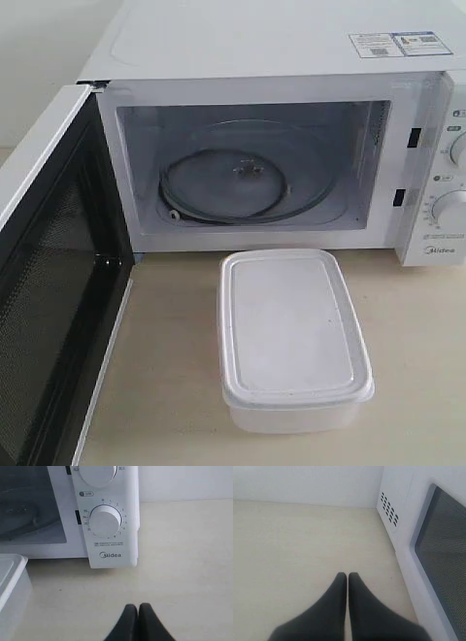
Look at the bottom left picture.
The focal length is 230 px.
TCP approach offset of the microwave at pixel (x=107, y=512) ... 22.3 centimeters
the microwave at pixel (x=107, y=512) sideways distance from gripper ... left by 4.1 centimeters
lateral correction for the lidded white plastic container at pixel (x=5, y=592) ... left
